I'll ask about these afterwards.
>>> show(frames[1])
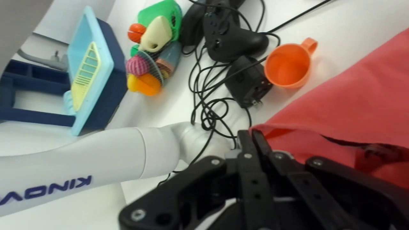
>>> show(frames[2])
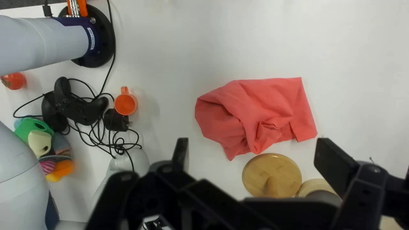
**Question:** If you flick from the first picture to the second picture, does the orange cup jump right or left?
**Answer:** left

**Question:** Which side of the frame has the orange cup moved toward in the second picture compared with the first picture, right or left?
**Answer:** left

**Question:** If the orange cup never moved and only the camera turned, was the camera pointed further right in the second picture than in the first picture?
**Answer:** yes

